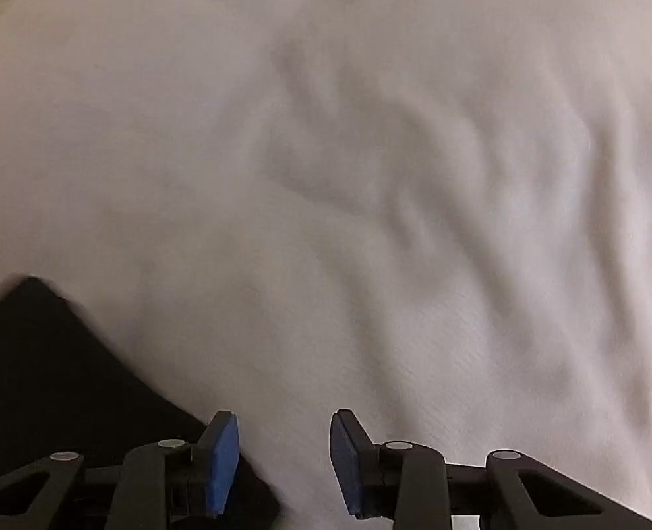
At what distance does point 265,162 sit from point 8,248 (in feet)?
0.698

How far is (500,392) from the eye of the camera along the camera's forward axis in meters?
0.197

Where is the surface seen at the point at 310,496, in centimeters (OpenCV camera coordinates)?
(-0.5, 9.4, 18.5)

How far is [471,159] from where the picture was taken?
0.244 metres

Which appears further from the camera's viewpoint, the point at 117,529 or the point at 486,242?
the point at 486,242

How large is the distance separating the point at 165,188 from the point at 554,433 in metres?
0.261

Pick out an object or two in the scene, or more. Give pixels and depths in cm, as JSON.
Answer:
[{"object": "white sheet", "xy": [413, 161], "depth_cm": 25.5}]

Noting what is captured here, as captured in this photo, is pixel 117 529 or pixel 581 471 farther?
pixel 581 471

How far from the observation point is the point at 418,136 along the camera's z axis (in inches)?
10.09

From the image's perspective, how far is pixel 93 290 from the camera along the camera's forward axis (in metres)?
0.282

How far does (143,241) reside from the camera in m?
0.290

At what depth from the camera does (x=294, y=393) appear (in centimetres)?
21.7

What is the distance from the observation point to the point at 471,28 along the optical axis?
0.262 m

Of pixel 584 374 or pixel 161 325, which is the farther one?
pixel 161 325

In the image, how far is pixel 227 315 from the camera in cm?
25.2

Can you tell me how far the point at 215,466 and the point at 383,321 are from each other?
14.3 cm

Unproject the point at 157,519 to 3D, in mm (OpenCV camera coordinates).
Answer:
(-25, 38, 64)

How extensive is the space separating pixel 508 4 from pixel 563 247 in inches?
6.15
